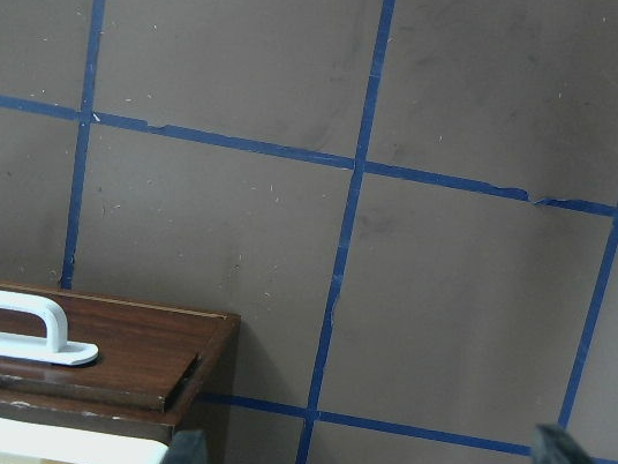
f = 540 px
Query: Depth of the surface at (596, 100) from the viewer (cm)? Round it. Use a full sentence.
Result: The camera is separated from the surface at (596, 100) by 46 centimetres.
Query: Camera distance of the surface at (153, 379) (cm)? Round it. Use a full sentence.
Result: Along the camera's viewing axis, the surface at (153, 379) is 34 centimetres out.
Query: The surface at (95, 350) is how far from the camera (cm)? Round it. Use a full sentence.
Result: Seen from the camera, the surface at (95, 350) lies at a depth of 36 centimetres.
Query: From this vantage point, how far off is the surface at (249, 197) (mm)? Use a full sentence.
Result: The estimated depth of the surface at (249, 197) from the camera is 481 millimetres.
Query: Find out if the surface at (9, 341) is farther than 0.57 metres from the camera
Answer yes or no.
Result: no
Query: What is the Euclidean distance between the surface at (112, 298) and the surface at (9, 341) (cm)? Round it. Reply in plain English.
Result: Straight-line distance, the surface at (112, 298) to the surface at (9, 341): 12 centimetres.
